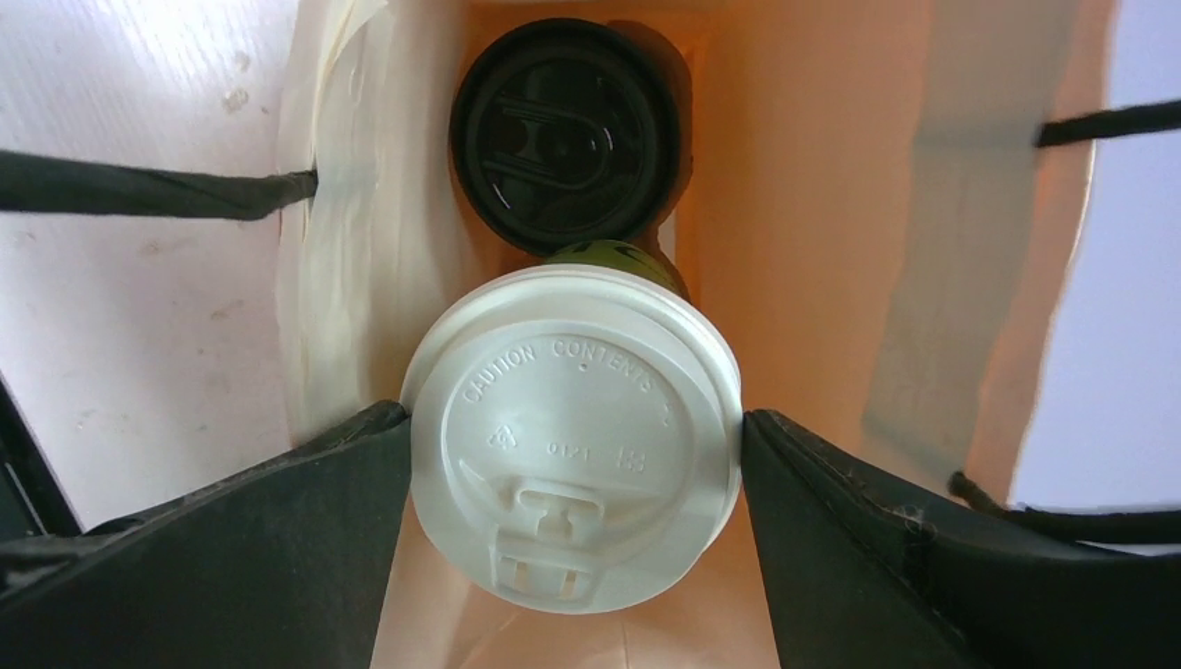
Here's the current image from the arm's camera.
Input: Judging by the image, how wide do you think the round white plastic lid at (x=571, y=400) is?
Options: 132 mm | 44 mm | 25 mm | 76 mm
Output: 76 mm
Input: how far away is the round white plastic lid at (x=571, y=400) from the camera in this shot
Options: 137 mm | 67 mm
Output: 137 mm
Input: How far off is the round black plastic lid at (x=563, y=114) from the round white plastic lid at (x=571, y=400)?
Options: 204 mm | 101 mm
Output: 101 mm
